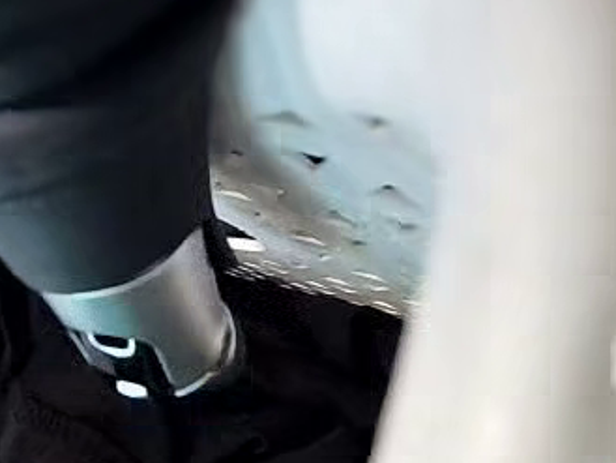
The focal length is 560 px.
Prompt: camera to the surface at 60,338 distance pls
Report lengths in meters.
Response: The depth is 0.129 meters.

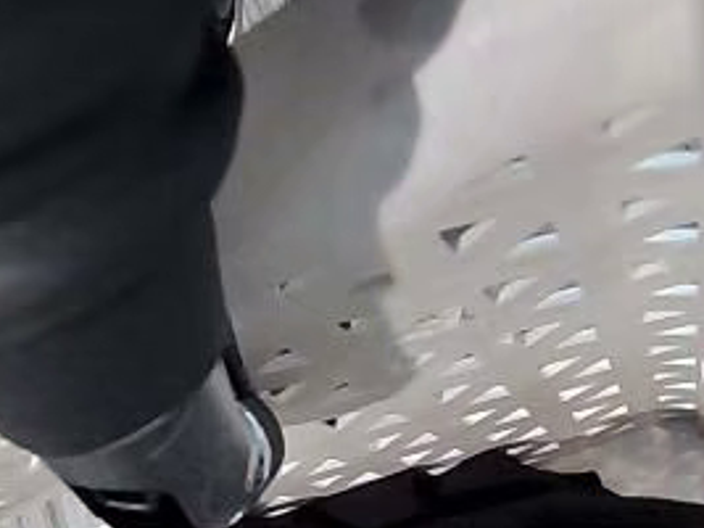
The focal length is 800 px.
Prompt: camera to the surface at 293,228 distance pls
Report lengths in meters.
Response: The depth is 0.083 meters.

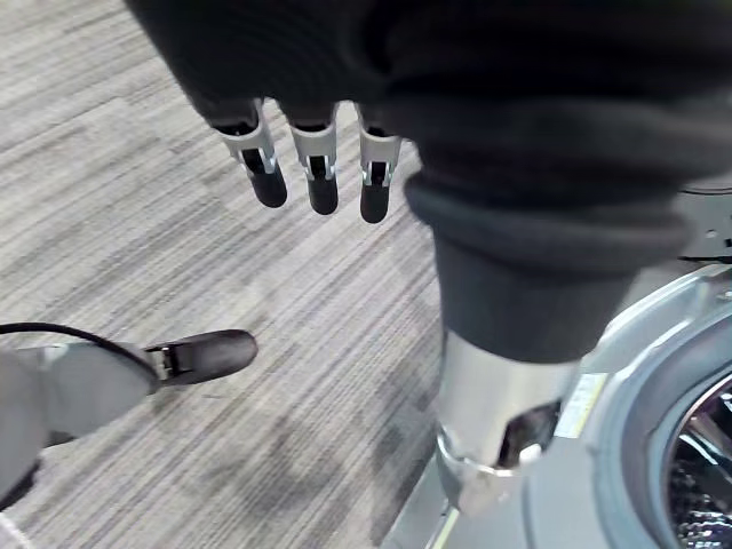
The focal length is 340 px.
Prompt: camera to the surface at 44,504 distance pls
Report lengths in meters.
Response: The depth is 0.410 meters.

